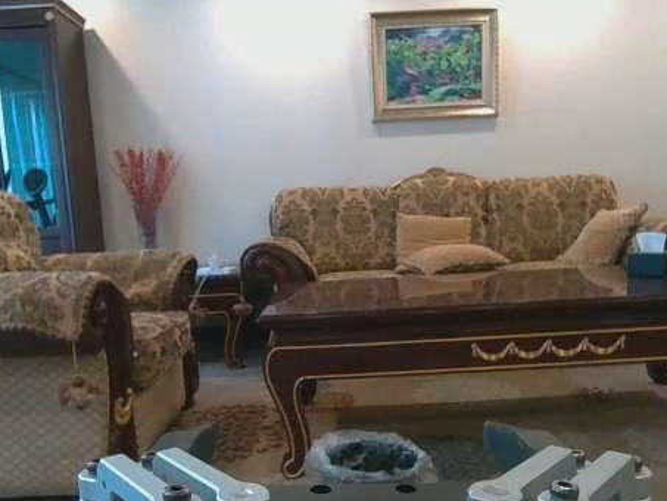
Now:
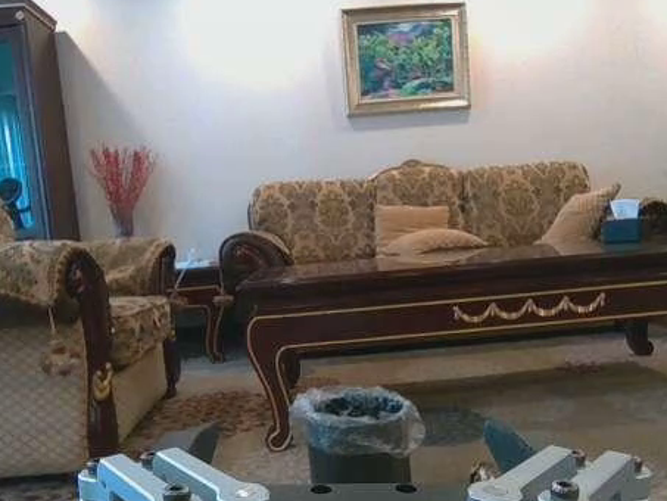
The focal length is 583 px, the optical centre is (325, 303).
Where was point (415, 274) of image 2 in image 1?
[435, 312]
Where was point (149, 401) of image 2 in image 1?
[168, 417]
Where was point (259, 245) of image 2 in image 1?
[281, 255]
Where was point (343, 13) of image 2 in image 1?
[372, 17]
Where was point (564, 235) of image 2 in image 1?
[588, 253]
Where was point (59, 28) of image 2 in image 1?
[88, 26]
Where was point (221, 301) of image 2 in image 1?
[241, 309]
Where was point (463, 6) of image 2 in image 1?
[494, 12]
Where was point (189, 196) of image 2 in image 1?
[211, 198]
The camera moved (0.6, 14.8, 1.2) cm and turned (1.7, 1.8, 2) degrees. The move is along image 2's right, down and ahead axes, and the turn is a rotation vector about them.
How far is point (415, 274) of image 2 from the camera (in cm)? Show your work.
Match in image 1: (435, 312)
Lens distortion: small
Without the rotation = (435, 312) rotated by (-1.7, -1.8, -2) degrees = (417, 326)
Disparity in y = 326 - 274 = 52 px
Pixels from centre = 326 - 303 = 23 px
Depth = (focal length * move down - pixels from centre * move ahead) / disparity = (583 * 14.8 - 23 * 1.2) / 52 = (8628.4 - 27.6) / 52 = 8600.8 / 52 = 165.4 cm
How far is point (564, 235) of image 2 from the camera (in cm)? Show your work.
Match in image 1: (588, 253)
Lens distortion: small
Without the rotation = (588, 253) rotated by (-1.7, -1.8, -2) degrees = (564, 262)
Disparity in y = 262 - 235 = 27 px
Pixels from centre = 262 - 303 = -41 px
Depth = (focal length * move down - pixels from centre * move ahead) / disparity = (583 * 14.8 - (-41) * 1.2) / 27 = (8628.4 - (-49.2)) / 27 = 8677.6 / 27 = 321.4 cm
